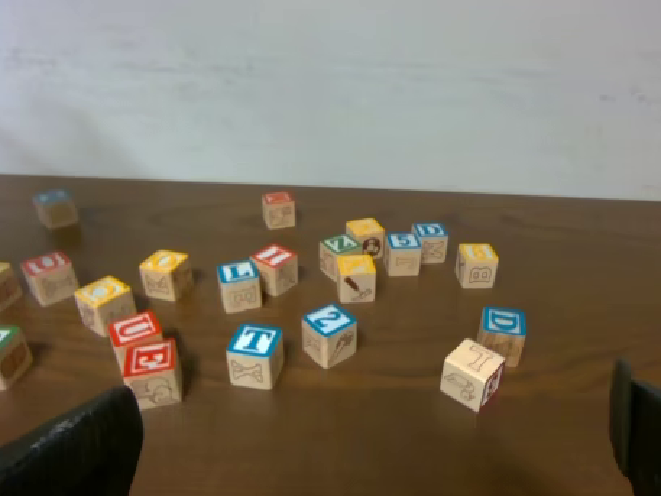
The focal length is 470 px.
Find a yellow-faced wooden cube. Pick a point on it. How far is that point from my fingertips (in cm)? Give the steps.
Where the fingertips would meet: pixel (370, 430), depth ≈ 9.5 cm
Yellow-faced wooden cube: pixel (104, 298), depth ≈ 34.5 cm
Ahead = object depth − fingertip depth = 34.5 − 9.5 = 25.0 cm
Right of the fingertips ≈ -19.7 cm
Down from the fingertips ≈ -0.5 cm
Total distance = √(ahead² + right² + down²) = √(25.0² + (-19.7)² + (-0.5)²) = 31.8 cm
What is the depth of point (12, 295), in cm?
38.3
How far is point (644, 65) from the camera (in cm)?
55.5
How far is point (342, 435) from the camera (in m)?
0.291
